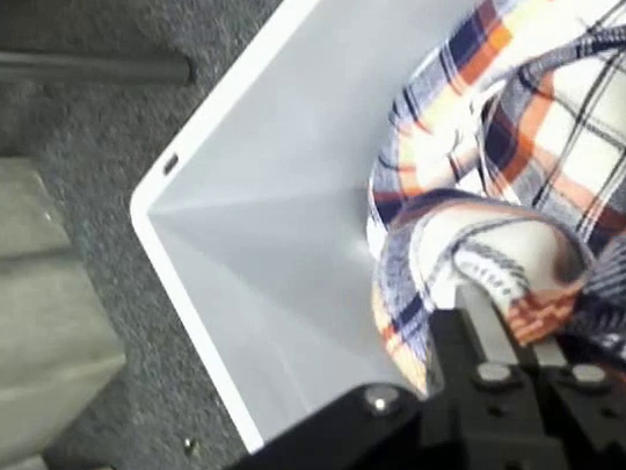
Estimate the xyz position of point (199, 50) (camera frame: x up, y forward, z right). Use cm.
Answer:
(35.6, 154.5, -21.7)

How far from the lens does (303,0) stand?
39.4 centimetres

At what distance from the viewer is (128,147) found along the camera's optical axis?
1.742 meters

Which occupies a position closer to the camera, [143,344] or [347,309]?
[347,309]

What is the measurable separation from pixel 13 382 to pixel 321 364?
131.7 centimetres

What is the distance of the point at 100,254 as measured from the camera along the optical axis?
6.115ft

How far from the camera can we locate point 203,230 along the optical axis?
52.9cm

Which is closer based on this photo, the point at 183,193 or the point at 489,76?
the point at 489,76

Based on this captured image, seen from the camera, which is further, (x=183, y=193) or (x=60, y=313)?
(x=60, y=313)

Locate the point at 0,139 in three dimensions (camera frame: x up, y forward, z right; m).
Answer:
(0.249, 2.110, -0.816)

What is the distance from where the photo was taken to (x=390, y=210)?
579mm

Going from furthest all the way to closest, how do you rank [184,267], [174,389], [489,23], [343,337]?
1. [174,389]
2. [343,337]
3. [184,267]
4. [489,23]

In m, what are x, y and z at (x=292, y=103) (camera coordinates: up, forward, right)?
(0.078, 0.473, -0.012)

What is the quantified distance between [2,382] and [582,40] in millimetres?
1505

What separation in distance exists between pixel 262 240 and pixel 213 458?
1.227 metres

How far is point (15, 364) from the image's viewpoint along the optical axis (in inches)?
66.32

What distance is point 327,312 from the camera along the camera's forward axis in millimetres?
552

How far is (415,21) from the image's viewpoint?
0.462 meters

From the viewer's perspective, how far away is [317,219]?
0.604 m

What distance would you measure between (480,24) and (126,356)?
5.054 ft

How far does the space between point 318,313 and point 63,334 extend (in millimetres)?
1366

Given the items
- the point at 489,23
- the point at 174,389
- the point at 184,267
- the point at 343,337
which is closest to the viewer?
the point at 489,23

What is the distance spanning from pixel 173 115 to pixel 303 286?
1.140m
